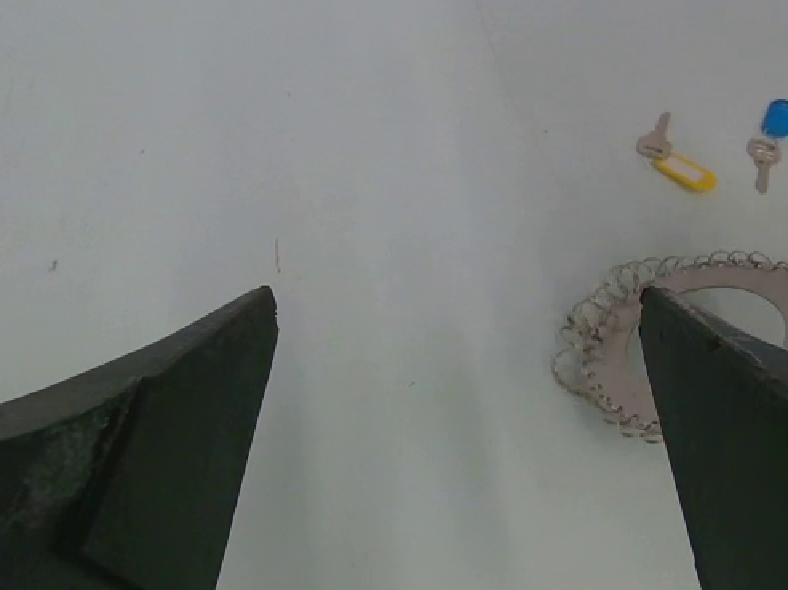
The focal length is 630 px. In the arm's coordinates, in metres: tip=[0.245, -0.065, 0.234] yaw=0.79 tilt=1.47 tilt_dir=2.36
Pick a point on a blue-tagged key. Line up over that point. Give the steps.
Blue-tagged key: pixel (771, 131)
Going straight down, the gripper lands at: (432, 495)
Offset right in the picture ≈ 0.267 m
Offset up in the picture ≈ 0.277 m
Picture right, in the arm's axes = (cos(yaw), sin(yaw)) = (cos(0.79), sin(0.79)) = (0.704, 0.710)
Picture up, in the arm's axes = (-sin(yaw), cos(yaw)) = (-0.710, 0.704)
Move = offset right × picture right + offset up × picture up = 0.267 × (0.704, 0.710) + 0.277 × (-0.710, 0.704) = (-0.009, 0.385) m
Goal = tip + move = (0.245, -0.065) + (-0.009, 0.385) = (0.236, 0.320) m
Distance to move = √((-0.009)² + 0.385²) = 0.385 m
Lined up already (within 0.02 m)? 0.385 ≥ 0.02, so no
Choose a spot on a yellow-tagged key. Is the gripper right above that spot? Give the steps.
Yellow-tagged key: pixel (676, 170)
Going straight down, the gripper lands at: (432, 495)
Offset right in the picture ≈ 0.179 m
Offset up in the picture ≈ 0.233 m
Picture right, in the arm's axes = (cos(yaw), sin(yaw)) = (cos(0.79), sin(0.79)) = (0.704, 0.710)
Picture up, in the arm's axes = (-sin(yaw), cos(yaw)) = (-0.710, 0.704)
Move = offset right × picture right + offset up × picture up = 0.179 × (0.704, 0.710) + 0.233 × (-0.710, 0.704) = (-0.039, 0.291) m
Goal = tip + move = (0.245, -0.065) + (-0.039, 0.291) = (0.206, 0.226) m
Distance to move = √((-0.039)² + 0.291²) = 0.294 m
Lined up (within 0.02 m)? 0.294 ≥ 0.02, so no
